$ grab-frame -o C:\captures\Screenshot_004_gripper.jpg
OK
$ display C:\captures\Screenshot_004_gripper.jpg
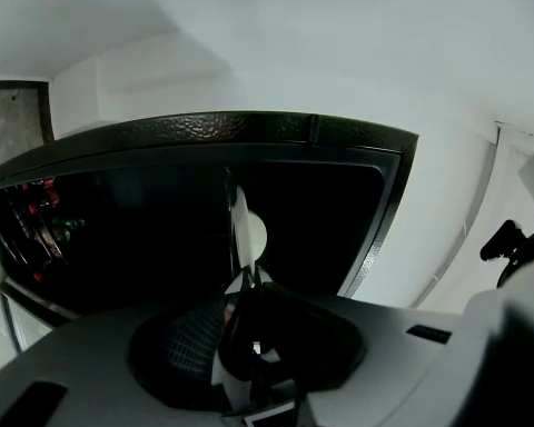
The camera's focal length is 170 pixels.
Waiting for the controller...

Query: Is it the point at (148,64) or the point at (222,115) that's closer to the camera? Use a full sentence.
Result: Of the two, the point at (148,64) and the point at (222,115), the one nearest the camera is the point at (222,115).
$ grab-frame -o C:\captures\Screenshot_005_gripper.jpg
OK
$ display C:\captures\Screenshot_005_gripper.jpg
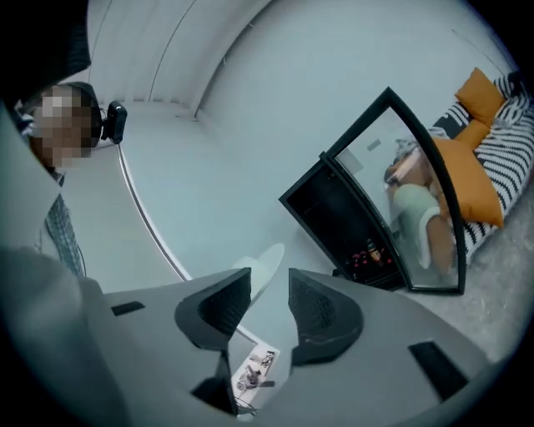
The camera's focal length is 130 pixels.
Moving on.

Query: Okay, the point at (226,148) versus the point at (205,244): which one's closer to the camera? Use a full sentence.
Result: Of the point at (226,148) and the point at (205,244), the one in front from the camera's view is the point at (205,244).
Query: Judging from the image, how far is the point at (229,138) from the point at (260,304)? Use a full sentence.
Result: The straight-line distance between the point at (229,138) and the point at (260,304) is 60.4 in.
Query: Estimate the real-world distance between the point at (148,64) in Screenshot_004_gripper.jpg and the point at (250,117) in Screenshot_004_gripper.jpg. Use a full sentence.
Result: The point at (148,64) in Screenshot_004_gripper.jpg and the point at (250,117) in Screenshot_004_gripper.jpg sit about 21.6 in from each other.
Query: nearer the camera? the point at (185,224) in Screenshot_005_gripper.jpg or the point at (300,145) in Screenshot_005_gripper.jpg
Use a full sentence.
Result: Out of the point at (185,224) in Screenshot_005_gripper.jpg and the point at (300,145) in Screenshot_005_gripper.jpg, closest to the camera is the point at (185,224) in Screenshot_005_gripper.jpg.
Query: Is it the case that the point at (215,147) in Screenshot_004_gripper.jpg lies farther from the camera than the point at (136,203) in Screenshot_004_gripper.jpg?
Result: no
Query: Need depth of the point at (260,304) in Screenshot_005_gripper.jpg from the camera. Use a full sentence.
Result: The point at (260,304) in Screenshot_005_gripper.jpg sits 23.9 in from the camera.
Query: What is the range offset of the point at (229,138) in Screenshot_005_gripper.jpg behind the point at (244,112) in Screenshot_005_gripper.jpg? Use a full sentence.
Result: The depth of the point at (229,138) in Screenshot_005_gripper.jpg exceeds that of the point at (244,112) in Screenshot_005_gripper.jpg by 6.9 in.
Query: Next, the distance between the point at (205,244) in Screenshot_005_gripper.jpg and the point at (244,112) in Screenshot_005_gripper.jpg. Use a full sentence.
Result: The actual distance between the point at (205,244) in Screenshot_005_gripper.jpg and the point at (244,112) in Screenshot_005_gripper.jpg is close to 50.3 in.
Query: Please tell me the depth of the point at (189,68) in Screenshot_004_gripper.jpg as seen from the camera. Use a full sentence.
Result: From where the picture was taken, the point at (189,68) in Screenshot_004_gripper.jpg is about 13.8 in away.
